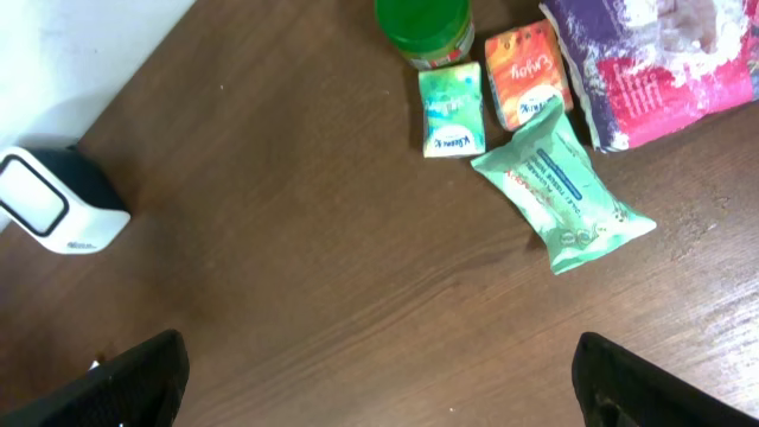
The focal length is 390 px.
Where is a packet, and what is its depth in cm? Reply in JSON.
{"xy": [539, 167], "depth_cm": 29.5}
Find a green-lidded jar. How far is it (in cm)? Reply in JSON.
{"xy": [428, 27], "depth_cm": 27.0}
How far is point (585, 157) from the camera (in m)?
0.295
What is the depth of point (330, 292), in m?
0.407
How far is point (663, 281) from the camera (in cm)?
30.9
